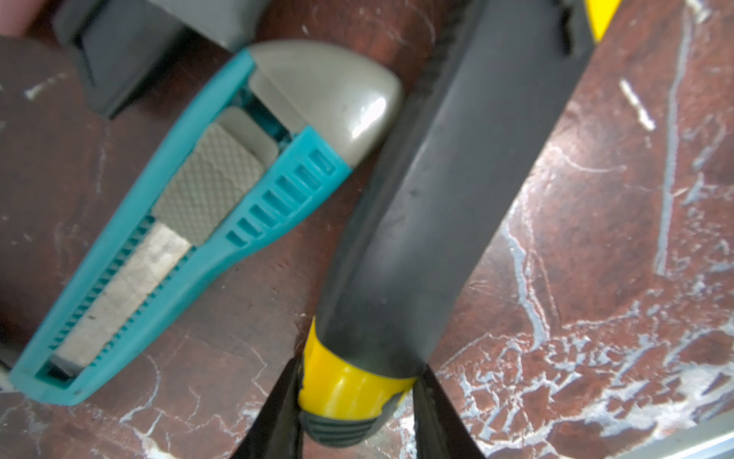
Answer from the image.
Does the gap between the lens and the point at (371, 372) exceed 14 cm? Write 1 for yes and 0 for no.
0
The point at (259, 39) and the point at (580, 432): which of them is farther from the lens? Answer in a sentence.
The more distant is the point at (580, 432).
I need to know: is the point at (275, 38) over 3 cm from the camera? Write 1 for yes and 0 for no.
1
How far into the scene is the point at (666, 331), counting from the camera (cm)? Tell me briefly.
Looks like 8.6 cm.
